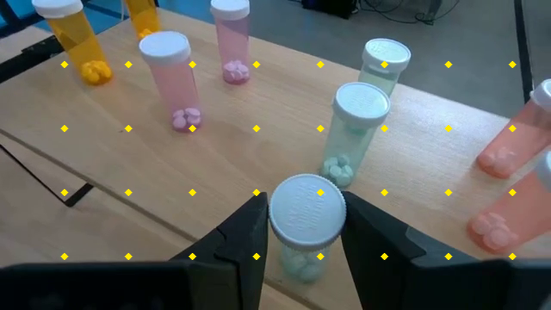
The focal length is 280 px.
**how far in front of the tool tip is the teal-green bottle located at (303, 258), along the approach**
0.3 inches

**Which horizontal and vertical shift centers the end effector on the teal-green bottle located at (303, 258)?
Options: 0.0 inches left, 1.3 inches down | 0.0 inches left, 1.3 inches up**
0.0 inches left, 1.3 inches down

